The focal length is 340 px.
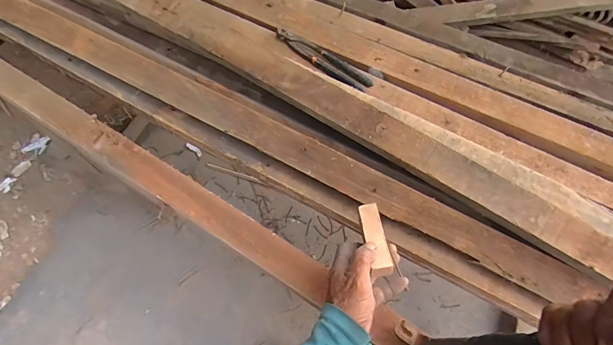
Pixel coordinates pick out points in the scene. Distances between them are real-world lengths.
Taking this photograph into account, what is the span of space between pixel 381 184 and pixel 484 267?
20.8cm

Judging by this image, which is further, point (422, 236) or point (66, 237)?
point (66, 237)

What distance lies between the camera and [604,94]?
718 mm

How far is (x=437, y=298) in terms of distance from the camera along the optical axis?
1.304 m

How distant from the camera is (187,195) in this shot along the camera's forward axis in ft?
1.931

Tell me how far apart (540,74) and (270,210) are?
3.280ft

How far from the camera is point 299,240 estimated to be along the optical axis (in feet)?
4.487

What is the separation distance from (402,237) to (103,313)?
1.148 metres

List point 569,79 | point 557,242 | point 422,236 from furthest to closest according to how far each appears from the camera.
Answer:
point 569,79 → point 422,236 → point 557,242

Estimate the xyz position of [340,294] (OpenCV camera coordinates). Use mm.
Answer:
(39, 140, 393)

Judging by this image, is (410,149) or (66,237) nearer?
(410,149)

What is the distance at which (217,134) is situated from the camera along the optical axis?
644 millimetres

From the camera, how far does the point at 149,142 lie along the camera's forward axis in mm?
1438

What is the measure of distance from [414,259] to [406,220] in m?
0.070

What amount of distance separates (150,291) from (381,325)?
1027mm

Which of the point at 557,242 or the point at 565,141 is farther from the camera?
the point at 565,141

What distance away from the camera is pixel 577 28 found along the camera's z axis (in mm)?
1331

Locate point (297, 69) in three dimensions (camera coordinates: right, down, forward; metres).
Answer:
(-0.016, -0.180, 0.602)

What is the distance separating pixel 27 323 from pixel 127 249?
38.0cm

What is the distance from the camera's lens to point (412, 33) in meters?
0.802

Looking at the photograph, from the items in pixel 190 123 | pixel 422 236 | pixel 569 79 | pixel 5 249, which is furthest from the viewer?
pixel 5 249

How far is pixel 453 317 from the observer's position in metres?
1.271

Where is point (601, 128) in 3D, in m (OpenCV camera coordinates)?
(0.594, -0.089, 0.690)
